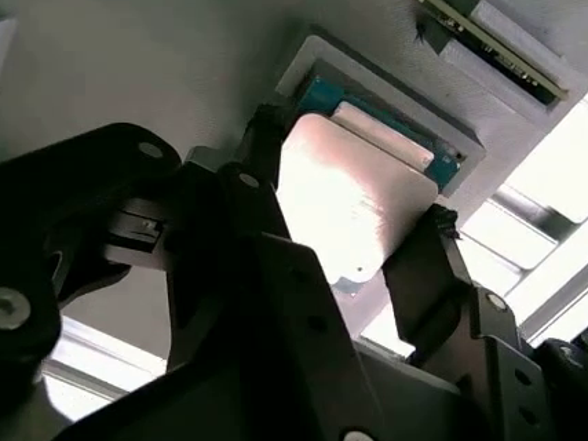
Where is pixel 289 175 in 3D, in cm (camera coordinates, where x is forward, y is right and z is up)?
(13.9, -0.1, 1.1)

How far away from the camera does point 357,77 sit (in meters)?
0.140

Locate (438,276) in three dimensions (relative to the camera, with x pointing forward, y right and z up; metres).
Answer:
(0.131, 0.035, -0.013)

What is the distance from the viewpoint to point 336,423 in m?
0.064

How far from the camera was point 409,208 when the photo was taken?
144mm

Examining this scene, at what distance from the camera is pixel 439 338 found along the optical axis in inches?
4.79

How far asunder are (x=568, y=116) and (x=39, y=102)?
155 mm

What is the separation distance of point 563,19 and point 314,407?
12.6 cm

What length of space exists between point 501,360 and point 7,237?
0.080 m

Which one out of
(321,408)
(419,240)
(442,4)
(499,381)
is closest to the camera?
(321,408)

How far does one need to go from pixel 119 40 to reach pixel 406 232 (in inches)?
3.68

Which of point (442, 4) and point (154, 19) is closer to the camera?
point (442, 4)

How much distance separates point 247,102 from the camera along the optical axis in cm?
15.6

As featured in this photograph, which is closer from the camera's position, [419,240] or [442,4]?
[442,4]

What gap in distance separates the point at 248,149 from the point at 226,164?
0.016 m

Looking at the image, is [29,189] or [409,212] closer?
[29,189]

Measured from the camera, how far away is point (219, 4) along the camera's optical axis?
0.143 m

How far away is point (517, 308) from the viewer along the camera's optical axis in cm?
20.0

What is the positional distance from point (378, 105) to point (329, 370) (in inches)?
3.49

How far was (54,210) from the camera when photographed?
8.3 centimetres

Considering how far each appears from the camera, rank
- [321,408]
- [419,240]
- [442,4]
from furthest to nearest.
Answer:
[419,240] > [442,4] > [321,408]

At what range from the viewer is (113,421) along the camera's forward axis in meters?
0.062

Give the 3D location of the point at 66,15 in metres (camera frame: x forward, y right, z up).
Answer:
(0.145, -0.060, 0.054)
